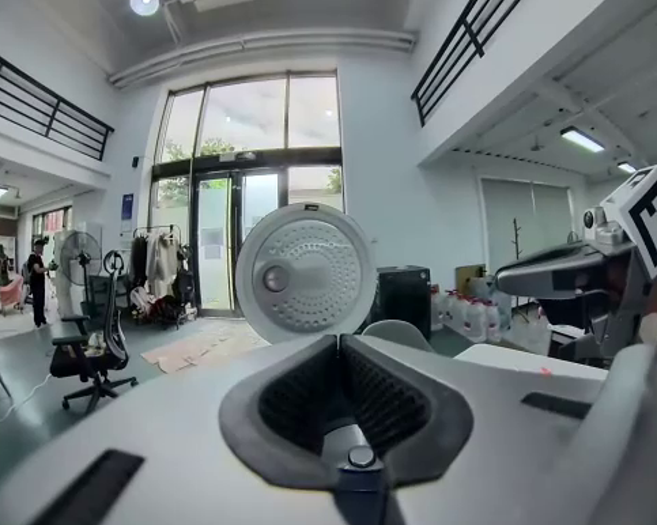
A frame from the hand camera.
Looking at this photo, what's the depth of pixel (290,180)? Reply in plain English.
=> Somewhere near 371 centimeters.
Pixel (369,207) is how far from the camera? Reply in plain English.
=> 349 centimeters.
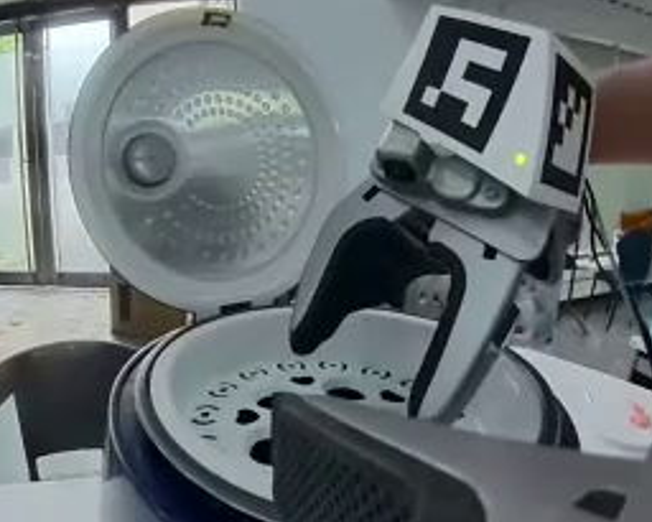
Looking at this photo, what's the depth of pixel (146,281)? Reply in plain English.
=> Somewhere near 31 centimeters.
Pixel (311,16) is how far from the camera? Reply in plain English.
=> 321 centimeters.
